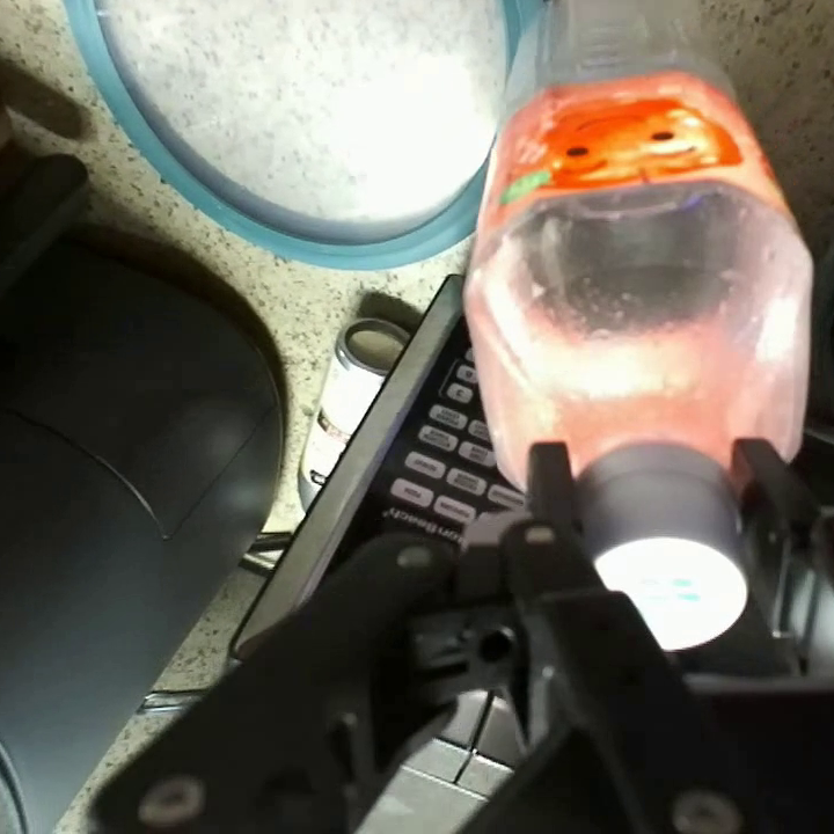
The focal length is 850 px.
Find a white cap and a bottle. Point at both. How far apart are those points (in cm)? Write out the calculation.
White cap: pixel (685, 583), depth ≈ 15.0 cm
Bottle: pixel (638, 287), depth ≈ 17.4 cm
Difference in the image plane ≈ 5.6 cm
Depth difference = 17.4 - 15.0 = 2.4 cm
Total distance = sqrt(difference in the image plane^2 + depth difference^2) = sqrt(5.6^2 + 2.4^2) = 6.1 cm
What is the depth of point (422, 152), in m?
0.457
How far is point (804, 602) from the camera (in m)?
0.137
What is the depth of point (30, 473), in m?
0.417
